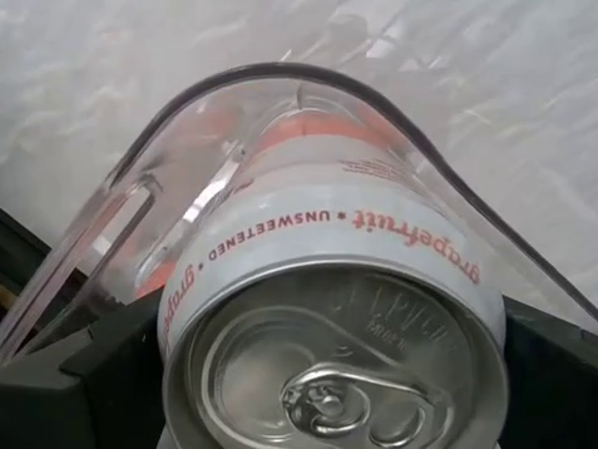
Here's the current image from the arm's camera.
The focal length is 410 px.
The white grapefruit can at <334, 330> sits 4.0 centimeters from the gripper's fingertips.
